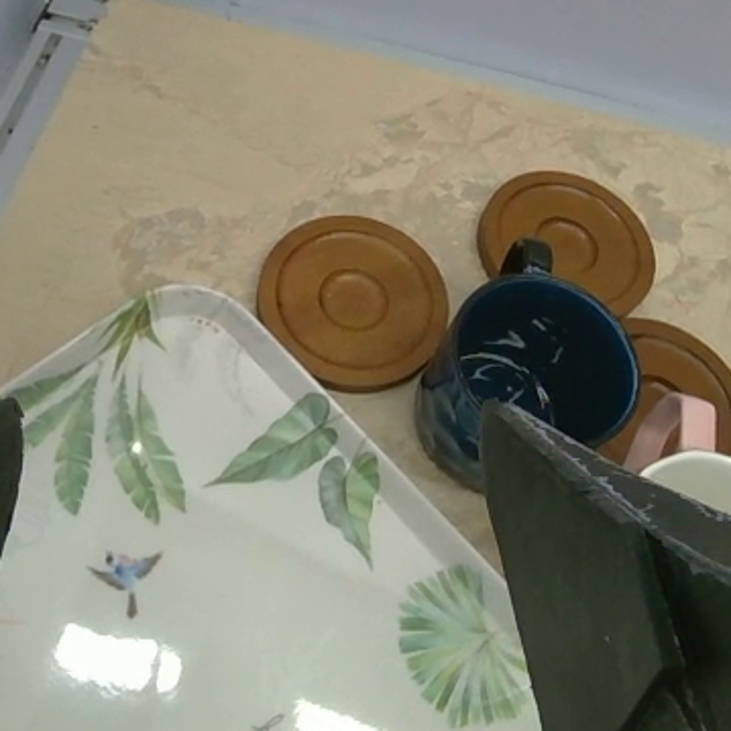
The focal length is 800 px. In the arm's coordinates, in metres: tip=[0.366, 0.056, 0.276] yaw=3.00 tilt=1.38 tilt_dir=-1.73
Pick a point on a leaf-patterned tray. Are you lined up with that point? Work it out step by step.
Leaf-patterned tray: at (231, 591)
Where the gripper would land if lowered straight down: (211, 621)
Error right in the image ≈ 0.008 m
Error up in the image ≈ 0.013 m
Image right, in the arm's axes = (cos(yaw), sin(yaw)) = (cos(3.00), sin(3.00)) = (-0.990, 0.141)
Image up, in the arm's axes = (-sin(yaw), cos(yaw)) = (-0.141, -0.990)
Move = error right · image right + error up · image up = 0.008 · (-0.990, 0.141) + 0.013 · (-0.141, -0.990) = (-0.010, -0.012) m
Goal = tip + move = (0.366, 0.056) + (-0.010, -0.012) = (0.356, 0.044) m
Distance to move = √((-0.010)² + (-0.012)²) = 0.016 m
Lined up (within 0.02 m)? 0.016 < 0.02, so yes
